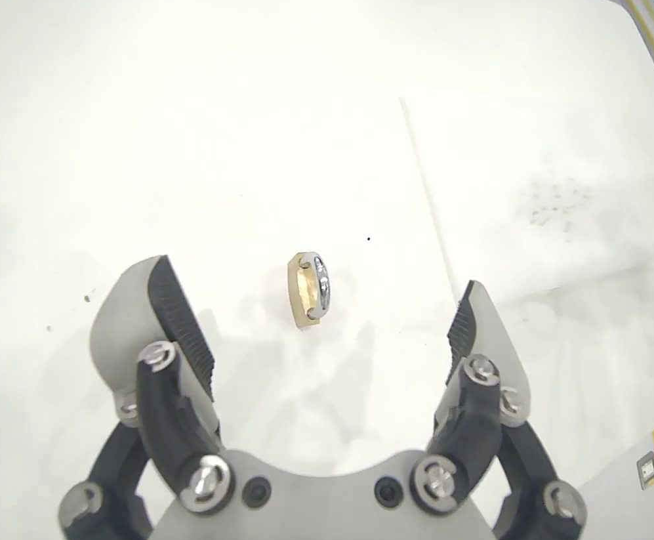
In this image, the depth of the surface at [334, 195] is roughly 240 millimeters.
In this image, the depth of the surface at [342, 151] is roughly 249 millimeters.
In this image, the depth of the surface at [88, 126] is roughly 198 millimeters.
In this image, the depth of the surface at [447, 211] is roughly 267 millimeters.
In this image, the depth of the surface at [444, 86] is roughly 296 millimeters.
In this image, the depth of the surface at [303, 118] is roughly 245 millimeters.
